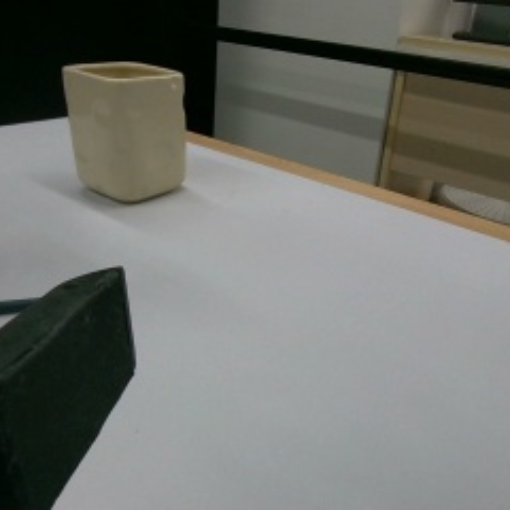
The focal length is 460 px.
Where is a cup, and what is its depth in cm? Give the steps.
Pixel: (122, 94)
Opposite edges: (71, 131), (183, 131)
Size in pixels = 183 − 71 = 112 px
Actual size ≈ 9.6 cm
Depth = focal length × actual size / size in pixels = 460 × 9.6 / 112 = 39.4 cm
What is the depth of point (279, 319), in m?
0.283
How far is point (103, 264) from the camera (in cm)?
31.9
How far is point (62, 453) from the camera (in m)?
0.068
